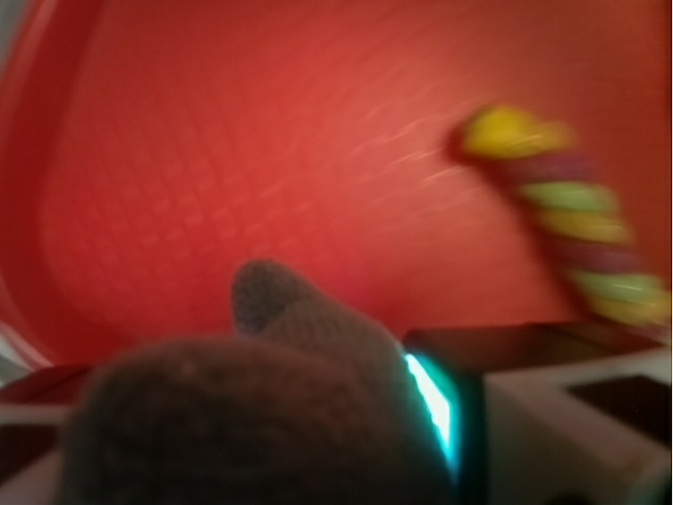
The real-world distance between the spot at (178,35) and the spot at (444,85) is approximately 8 centimeters.
The depth of the spot at (125,239) is 11 centimeters.
The range from the camera to the spot at (296,49) is 10 centimeters.
The spot at (178,35) is at a depth of 10 centimeters.
In camera coordinates, the spot at (119,285) has a depth of 11 centimeters.
Relative to the camera, the spot at (665,200) sits at a depth of 10 centimeters.
